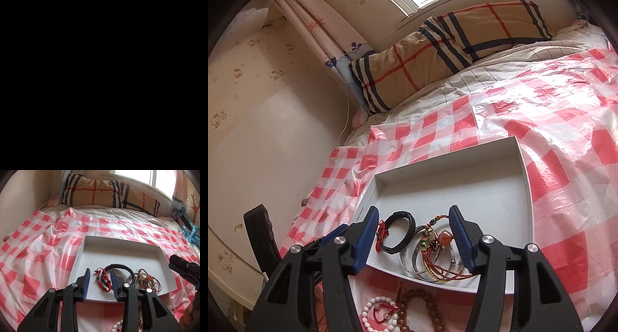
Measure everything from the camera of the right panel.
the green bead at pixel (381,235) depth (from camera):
23.6 centimeters
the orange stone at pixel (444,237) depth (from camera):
16.6 centimeters
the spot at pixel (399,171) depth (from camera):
30.3 centimeters
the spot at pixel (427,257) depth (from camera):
16.4 centimeters
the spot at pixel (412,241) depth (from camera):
20.8 centimeters
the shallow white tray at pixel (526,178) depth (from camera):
13.9 centimeters
